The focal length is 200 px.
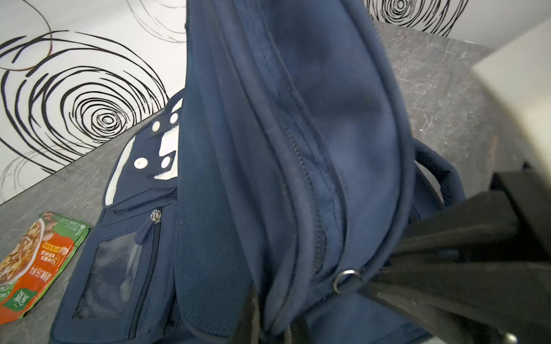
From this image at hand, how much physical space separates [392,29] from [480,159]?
0.41 m

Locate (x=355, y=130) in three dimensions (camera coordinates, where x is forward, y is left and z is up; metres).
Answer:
(0.070, -0.028, 0.014)

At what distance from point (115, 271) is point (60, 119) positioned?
0.39 m

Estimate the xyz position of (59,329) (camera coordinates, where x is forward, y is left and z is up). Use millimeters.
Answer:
(220, 246, -168)

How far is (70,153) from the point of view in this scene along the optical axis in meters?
0.45

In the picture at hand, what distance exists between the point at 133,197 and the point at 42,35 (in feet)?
1.13

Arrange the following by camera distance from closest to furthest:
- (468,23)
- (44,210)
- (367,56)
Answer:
1. (367,56)
2. (44,210)
3. (468,23)

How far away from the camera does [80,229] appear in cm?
31.8

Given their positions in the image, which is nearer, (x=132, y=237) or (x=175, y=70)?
(x=132, y=237)

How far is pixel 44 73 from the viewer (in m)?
0.37

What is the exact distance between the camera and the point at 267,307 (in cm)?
7.1

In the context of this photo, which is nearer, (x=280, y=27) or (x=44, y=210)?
(x=280, y=27)

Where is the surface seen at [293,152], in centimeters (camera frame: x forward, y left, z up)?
(6.4, -0.6, 0.6)

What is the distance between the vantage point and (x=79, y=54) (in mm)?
387

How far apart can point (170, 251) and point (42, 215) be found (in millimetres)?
318

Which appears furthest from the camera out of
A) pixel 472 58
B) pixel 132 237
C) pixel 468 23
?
pixel 468 23

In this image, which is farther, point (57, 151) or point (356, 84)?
point (57, 151)

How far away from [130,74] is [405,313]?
600 millimetres

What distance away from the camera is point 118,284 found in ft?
0.74

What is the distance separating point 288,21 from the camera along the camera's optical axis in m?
0.07

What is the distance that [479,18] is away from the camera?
472 mm

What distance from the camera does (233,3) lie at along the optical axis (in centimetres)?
6.8

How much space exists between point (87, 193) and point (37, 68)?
0.23m
